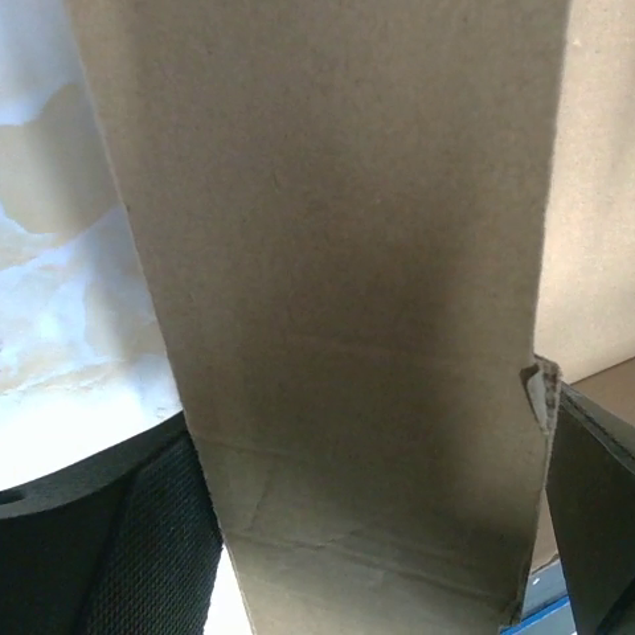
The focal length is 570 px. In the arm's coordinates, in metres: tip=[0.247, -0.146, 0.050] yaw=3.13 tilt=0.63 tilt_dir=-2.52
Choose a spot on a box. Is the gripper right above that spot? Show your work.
Box: at (385, 155)
Where the gripper would land: (333, 329)
Gap right in the picture ~ -0.027 m (as if seen from straight overhead; perspective puts the point's pixel right of the landing spot)
Gap up in the picture ~ 0.074 m
Picture right, in the arm's axes = (cos(yaw), sin(yaw)) = (cos(3.13), sin(3.13)) = (-1.000, 0.012)
Picture up, in the arm's axes = (-sin(yaw), cos(yaw)) = (-0.012, -1.000)
Move = gap right * picture right + gap up * picture up = -0.027 * (-1.000, 0.012) + 0.074 * (-0.012, -1.000) = (0.026, -0.074) m
Target = tip + move = (0.247, -0.146) + (0.026, -0.074) = (0.273, -0.220) m
Length of the move = sqrt(0.026**2 + (-0.074)**2) = 0.078 m
Lined up (within 0.02 m)? 0.078 >= 0.02, so no
